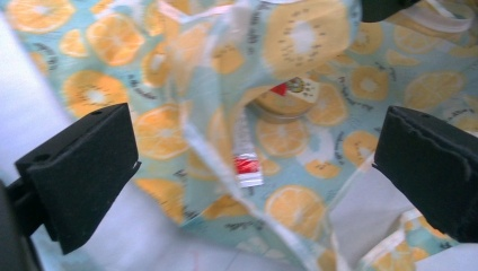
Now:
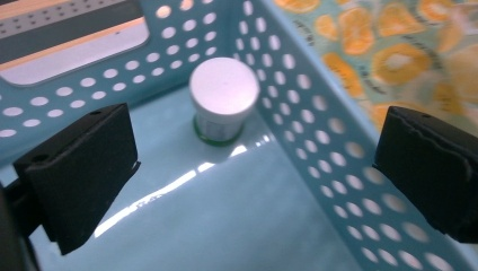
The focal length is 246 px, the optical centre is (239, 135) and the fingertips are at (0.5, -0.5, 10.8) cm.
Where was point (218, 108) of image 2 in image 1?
out of view
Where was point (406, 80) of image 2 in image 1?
[164, 80]
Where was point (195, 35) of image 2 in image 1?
out of view
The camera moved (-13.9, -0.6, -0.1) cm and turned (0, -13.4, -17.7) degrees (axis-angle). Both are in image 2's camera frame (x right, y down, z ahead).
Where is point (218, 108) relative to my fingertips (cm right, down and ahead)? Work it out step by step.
Same point in image 1: out of view, so can't triangulate
Depth ≈ 13.9 cm
Right of the camera = (x - centre x) · depth / focal length = (218 - 239) · 13.9 / 246 = -1.2 cm
Down from the camera = (y - centre y) · depth / focal length = (108 - 135) · 13.9 / 246 = -1.5 cm
From the fingertips = (right, down, depth) - fingertips = (-1.2, -1.5, 13.9) - (0.5, -0.5, 10.8) = (-1.7, -1.0, 3.1) cm
Between the fingers? no
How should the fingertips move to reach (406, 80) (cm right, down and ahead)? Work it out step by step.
Same point in image 1: (164, 80)
Lens distortion: small
Without the rotation = (164, 80) rotated by (0, 13.4, 17.7) degrees = (242, 71)
Shift in x = 242 - 406 = -164 px
Pixels from centre = 242 - 239 = 3 px
Depth = (focal length · move right - pixels from centre · move ahead) / shift = (246 · (-13.9) - 3 · (-0.1)) / (-164) = (-3419.4 - (-0.3)) / (-164) = -3419.1 / (-164) = 20.8 cm
Right of the camera ≈ 14.3 cm
Down from the camera ≈ -4.7 cm
From the fingertips = (right, down, depth) - fingertips = (14.3, -4.7, 20.8) - (0.5, -0.5, 10.8) = (13.8, -4.2, 10.0) cm
Between the fingers? no
